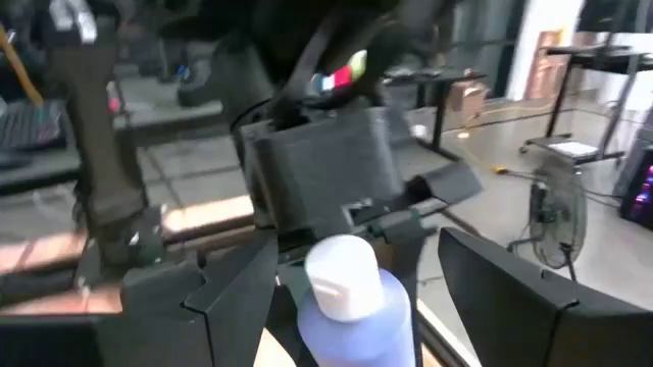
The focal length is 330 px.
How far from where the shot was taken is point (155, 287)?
13.9 cm

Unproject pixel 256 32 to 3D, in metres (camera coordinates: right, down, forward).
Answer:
(-0.039, -0.078, 0.169)

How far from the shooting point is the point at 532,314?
0.07 m

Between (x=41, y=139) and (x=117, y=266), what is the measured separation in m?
0.57

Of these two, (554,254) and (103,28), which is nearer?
(103,28)

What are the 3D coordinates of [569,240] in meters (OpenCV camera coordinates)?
(1.073, 0.259, 1.485)

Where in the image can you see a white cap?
(342, 269)

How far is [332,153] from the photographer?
128 millimetres

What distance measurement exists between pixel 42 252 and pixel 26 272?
0.279 ft

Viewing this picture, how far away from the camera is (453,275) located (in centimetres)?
9.6

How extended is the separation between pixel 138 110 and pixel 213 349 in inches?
40.79

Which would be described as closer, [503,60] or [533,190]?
[533,190]

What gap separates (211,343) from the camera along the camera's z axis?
6.1 centimetres

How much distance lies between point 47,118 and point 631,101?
3.78 metres

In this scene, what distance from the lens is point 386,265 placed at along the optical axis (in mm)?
165

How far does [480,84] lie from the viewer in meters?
4.54

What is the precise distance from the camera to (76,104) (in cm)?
38.9

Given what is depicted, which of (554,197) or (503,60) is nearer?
(554,197)
